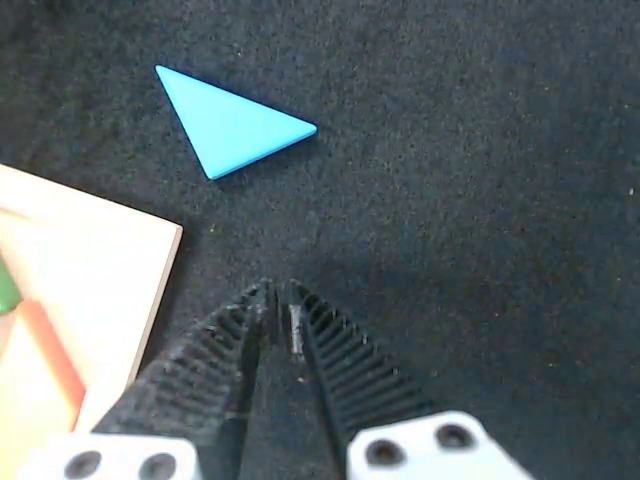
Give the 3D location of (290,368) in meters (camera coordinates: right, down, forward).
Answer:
(-0.007, 0.042, 0.141)

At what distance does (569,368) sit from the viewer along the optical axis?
0.148 m

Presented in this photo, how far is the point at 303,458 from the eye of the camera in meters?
0.143

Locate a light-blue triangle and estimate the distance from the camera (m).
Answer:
[232,126], 0.128 m

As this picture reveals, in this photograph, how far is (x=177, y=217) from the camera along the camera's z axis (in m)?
0.137

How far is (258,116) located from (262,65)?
0.74 inches

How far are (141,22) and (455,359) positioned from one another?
0.459 ft

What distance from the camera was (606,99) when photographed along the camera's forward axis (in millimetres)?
145

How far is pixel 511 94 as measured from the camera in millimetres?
143

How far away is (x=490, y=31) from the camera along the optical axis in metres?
0.141

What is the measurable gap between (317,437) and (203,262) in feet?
0.215

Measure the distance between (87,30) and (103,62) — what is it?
10mm

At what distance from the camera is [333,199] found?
0.459 ft

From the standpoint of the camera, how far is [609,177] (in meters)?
0.146

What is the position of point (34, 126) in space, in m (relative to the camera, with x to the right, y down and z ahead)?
(-0.081, -0.031, 0.132)
